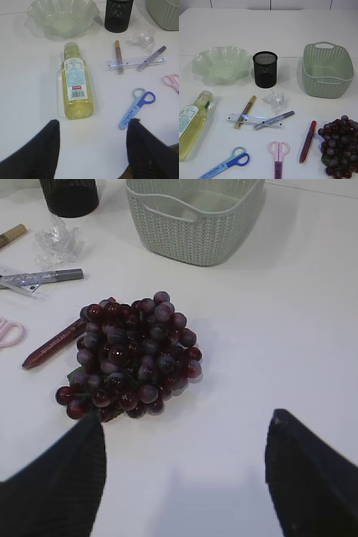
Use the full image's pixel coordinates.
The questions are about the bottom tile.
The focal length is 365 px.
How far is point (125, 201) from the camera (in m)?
0.594
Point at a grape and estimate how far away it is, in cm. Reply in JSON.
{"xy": [130, 358], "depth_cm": 34.3}
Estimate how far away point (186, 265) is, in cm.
49.9
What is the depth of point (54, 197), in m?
0.541
